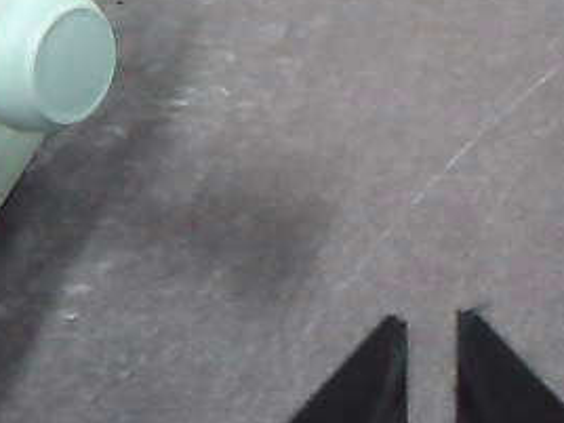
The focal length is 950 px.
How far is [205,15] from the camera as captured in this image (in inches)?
17.37

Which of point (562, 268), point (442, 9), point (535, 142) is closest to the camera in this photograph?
point (562, 268)

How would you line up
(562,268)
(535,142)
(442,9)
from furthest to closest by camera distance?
1. (442,9)
2. (535,142)
3. (562,268)

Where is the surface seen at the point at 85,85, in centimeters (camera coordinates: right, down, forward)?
(-4.1, -2.7, 20.7)

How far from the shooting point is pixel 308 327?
28.5 cm

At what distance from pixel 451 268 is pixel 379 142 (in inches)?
2.84

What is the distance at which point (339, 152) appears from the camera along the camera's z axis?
350 millimetres

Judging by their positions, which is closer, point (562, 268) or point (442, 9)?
point (562, 268)

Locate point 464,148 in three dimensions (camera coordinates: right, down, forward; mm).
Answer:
(67, -23, 345)

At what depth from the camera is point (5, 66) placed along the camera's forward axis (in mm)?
193

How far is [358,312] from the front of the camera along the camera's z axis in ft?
0.944

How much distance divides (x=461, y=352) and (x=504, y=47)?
12.23 inches

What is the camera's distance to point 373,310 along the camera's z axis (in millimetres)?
287

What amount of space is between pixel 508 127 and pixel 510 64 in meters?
0.047

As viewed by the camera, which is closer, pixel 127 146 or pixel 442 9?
pixel 127 146

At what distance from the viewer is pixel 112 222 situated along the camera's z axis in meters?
0.331

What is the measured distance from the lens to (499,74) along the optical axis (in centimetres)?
38.2

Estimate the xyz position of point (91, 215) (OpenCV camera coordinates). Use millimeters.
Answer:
(-63, 1, 334)

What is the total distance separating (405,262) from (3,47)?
151mm

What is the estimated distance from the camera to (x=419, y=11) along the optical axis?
428mm

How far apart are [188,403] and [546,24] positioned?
0.242 m

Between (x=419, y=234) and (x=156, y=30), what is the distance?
18.2 cm
